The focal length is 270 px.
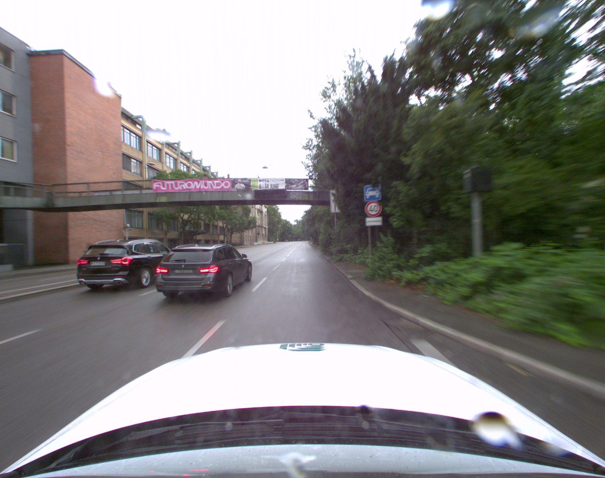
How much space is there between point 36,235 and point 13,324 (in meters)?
26.8

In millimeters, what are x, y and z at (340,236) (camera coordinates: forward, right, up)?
(17415, 2441, 171)

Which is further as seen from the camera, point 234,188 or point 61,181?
point 61,181

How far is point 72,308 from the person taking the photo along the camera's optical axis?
6.51 m

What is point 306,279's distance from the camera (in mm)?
10625

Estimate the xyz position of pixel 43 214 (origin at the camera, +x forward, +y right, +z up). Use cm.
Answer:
(2442, -2349, 221)

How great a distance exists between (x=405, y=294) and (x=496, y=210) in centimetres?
365

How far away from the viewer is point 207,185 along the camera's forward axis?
2109 centimetres

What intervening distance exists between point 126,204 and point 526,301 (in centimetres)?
2400

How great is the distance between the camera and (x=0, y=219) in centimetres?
2573

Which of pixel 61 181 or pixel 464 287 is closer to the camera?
pixel 464 287

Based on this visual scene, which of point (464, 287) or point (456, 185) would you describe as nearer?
point (464, 287)

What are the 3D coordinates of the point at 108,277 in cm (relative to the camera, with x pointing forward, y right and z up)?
(777, -557, -108)

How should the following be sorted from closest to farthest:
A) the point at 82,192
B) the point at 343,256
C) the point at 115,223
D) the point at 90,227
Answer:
the point at 343,256 → the point at 82,192 → the point at 90,227 → the point at 115,223

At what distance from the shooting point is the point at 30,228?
79.7 ft

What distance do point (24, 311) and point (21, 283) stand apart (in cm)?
831

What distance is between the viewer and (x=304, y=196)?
21.8 meters

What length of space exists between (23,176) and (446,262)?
33.5 meters

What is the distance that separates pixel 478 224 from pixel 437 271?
280 centimetres

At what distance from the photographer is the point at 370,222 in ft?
41.8

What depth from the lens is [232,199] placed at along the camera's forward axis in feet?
70.0

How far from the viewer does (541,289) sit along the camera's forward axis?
431 centimetres

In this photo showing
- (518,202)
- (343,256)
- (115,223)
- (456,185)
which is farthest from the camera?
(115,223)
